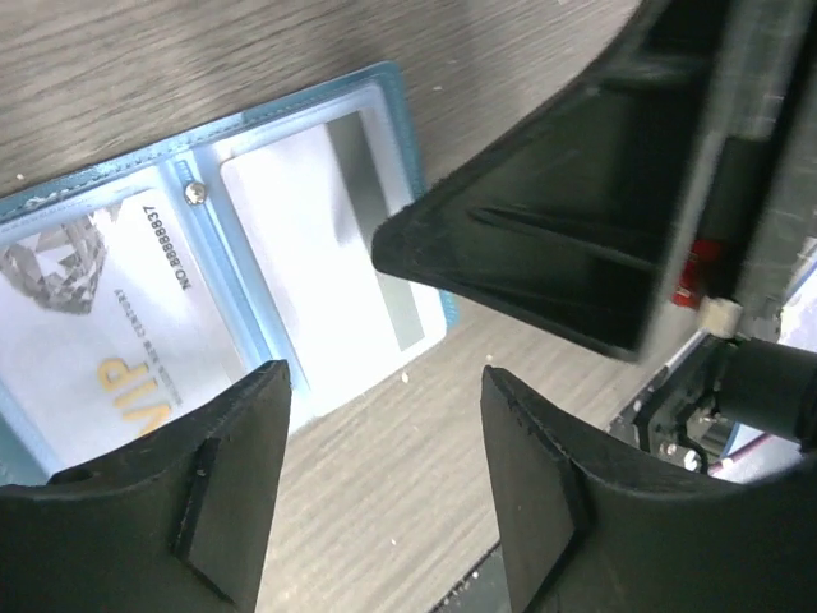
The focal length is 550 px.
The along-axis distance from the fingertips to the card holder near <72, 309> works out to 1.2 cm.
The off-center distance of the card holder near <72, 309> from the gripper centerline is 8.3 cm to the left.
